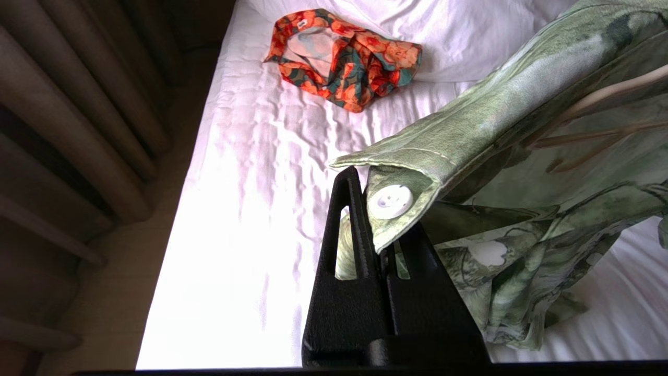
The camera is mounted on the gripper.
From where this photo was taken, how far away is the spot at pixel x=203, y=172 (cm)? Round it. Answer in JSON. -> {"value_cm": 80}
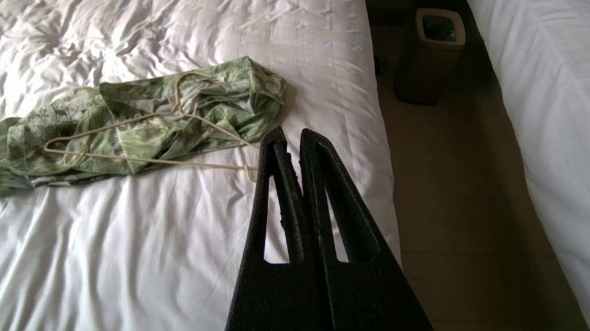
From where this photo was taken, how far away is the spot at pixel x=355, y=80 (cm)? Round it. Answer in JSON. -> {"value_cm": 82}
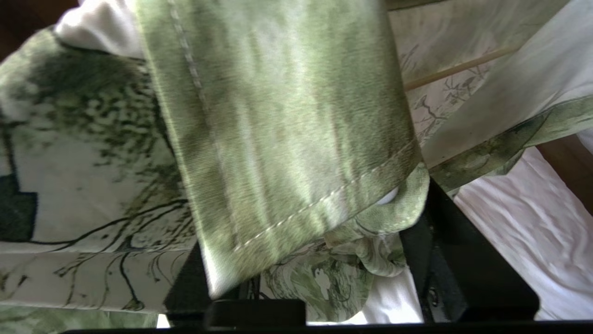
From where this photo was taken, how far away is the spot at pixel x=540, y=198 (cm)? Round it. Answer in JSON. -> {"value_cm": 63}
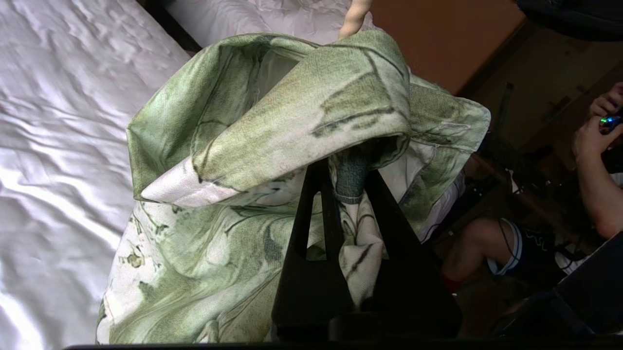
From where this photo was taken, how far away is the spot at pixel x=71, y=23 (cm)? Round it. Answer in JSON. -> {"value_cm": 68}
